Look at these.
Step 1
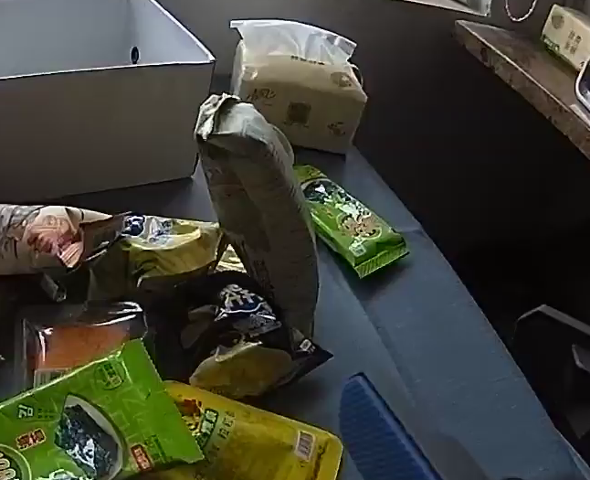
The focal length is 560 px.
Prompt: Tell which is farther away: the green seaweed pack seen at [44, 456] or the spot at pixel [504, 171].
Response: the spot at pixel [504, 171]

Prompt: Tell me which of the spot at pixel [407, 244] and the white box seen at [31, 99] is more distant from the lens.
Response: the spot at pixel [407, 244]

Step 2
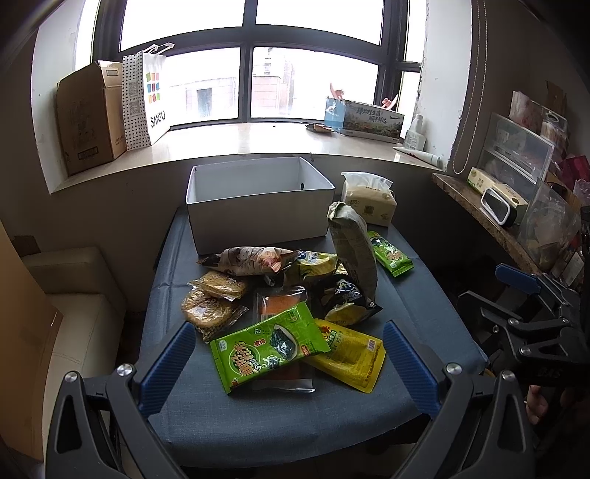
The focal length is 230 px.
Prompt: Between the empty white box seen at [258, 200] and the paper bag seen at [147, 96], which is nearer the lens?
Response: the empty white box

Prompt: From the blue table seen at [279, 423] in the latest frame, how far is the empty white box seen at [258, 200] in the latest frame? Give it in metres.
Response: 0.360 m

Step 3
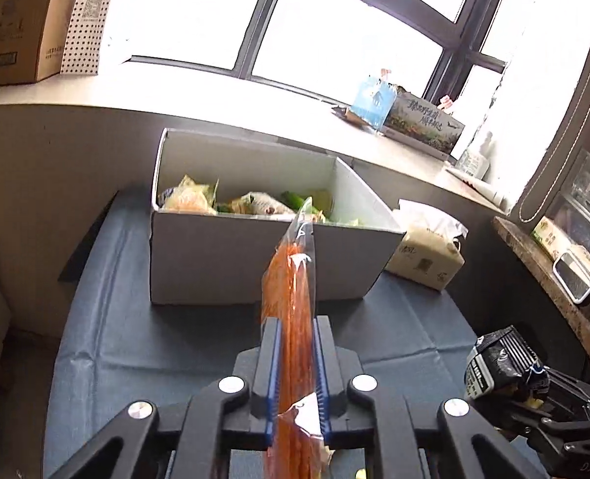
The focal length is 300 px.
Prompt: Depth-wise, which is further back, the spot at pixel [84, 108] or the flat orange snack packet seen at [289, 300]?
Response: the spot at pixel [84, 108]

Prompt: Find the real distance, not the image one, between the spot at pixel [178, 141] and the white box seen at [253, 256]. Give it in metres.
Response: 0.218 m

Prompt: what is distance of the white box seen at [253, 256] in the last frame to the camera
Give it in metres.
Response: 0.295 m

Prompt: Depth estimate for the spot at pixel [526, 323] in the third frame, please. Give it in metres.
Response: 1.055 m

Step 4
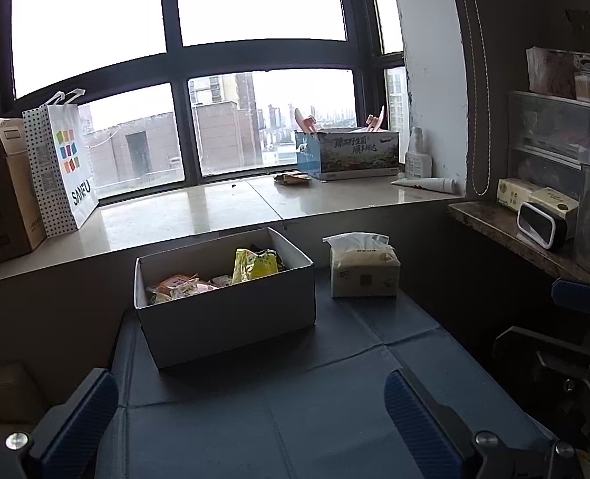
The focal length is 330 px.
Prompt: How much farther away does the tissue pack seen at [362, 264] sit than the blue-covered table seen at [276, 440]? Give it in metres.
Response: 0.268 m

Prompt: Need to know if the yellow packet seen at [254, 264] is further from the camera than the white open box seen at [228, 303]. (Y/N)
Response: Y

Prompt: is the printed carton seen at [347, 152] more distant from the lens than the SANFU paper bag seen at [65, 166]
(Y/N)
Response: Y

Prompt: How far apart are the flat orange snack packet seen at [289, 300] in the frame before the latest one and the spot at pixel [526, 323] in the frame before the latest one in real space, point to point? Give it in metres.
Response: 1.470 m

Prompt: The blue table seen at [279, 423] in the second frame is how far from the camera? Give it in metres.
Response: 0.227 m

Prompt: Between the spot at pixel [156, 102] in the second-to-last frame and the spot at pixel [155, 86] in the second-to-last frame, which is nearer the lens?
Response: the spot at pixel [156, 102] in the second-to-last frame

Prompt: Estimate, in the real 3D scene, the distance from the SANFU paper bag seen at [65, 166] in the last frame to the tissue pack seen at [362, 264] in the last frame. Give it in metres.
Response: 0.864 m

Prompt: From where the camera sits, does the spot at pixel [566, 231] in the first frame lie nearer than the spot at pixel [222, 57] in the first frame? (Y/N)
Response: N

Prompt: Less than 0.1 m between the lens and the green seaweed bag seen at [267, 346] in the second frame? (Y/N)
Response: N

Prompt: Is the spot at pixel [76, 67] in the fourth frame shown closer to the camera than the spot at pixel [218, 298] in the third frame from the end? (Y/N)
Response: N

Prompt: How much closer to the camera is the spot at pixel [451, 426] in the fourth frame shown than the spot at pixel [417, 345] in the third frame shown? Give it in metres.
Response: 0.302 m

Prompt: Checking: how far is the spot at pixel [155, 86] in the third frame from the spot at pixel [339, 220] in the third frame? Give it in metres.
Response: 0.455 m

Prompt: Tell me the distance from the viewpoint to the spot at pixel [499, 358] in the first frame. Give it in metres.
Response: 0.463 m

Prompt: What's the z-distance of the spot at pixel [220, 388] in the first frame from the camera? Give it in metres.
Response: 0.342 m

